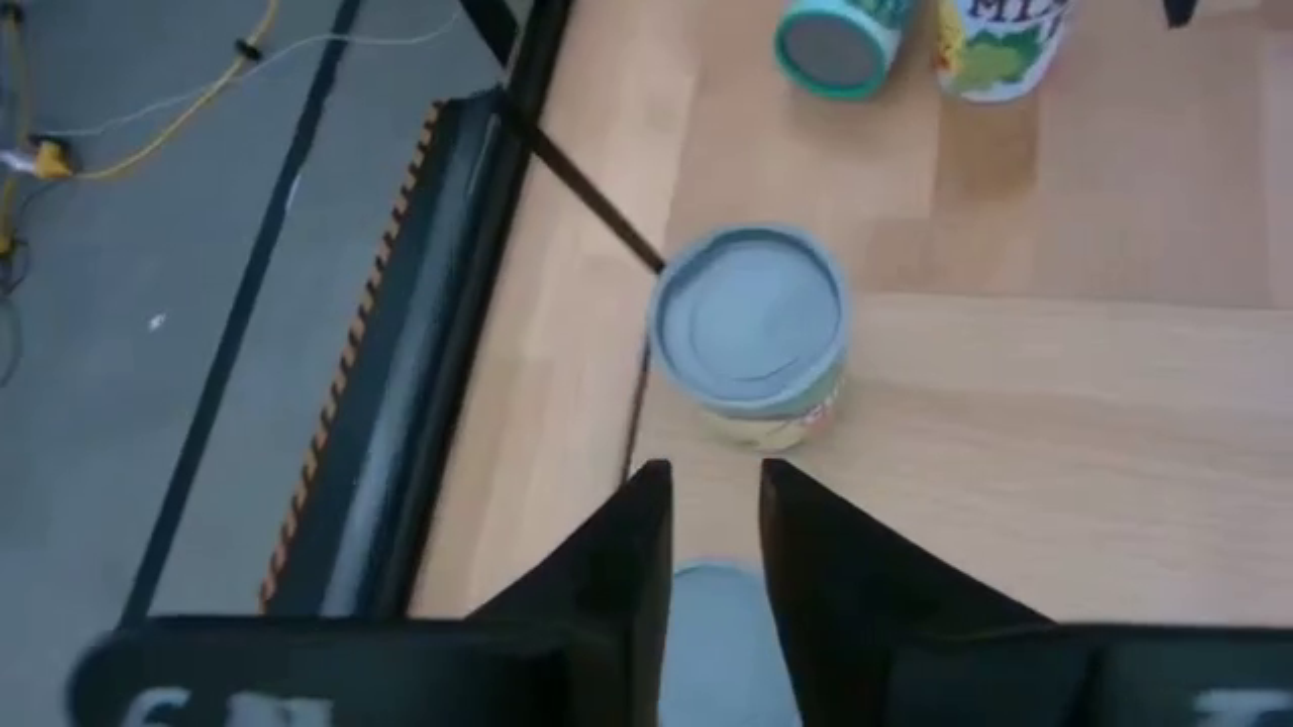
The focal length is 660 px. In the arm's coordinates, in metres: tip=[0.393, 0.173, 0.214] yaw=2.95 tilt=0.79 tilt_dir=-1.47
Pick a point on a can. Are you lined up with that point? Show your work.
Can: pixel (752, 309)
Going straight down, the gripper lands at: (807, 587)
Offset right in the picture ≈ 0.000 m
Offset up in the picture ≈ 0.074 m
Picture right, in the arm's axes = (cos(yaw), sin(yaw)) = (cos(2.95), sin(2.95)) = (-0.982, 0.190)
Picture up, in the arm's axes = (-sin(yaw), cos(yaw)) = (-0.190, -0.982)
Move = offset right × picture right + offset up × picture up = 0.000 × (-0.982, 0.190) + 0.074 × (-0.190, -0.982) = (-0.014, -0.073) m
Goal = tip + move = (0.393, 0.173) + (-0.014, -0.073) = (0.379, 0.100) m
Length of the move = √((-0.014)² + (-0.073)²) = 0.074 m
Lined up (within 0.02 m)? 0.074 ≥ 0.02, so no
